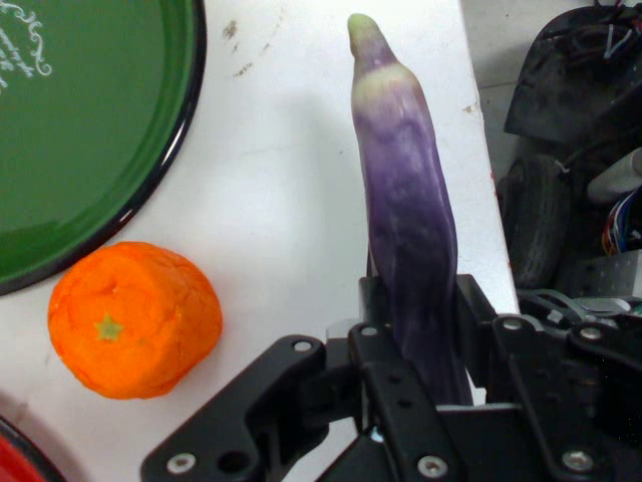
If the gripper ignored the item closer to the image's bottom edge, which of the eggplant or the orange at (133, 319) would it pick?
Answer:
the eggplant
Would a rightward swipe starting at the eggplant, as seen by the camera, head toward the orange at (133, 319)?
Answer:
no
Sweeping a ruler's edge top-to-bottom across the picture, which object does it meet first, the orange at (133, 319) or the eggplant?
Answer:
the eggplant
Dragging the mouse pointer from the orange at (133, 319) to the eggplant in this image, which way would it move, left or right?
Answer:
right
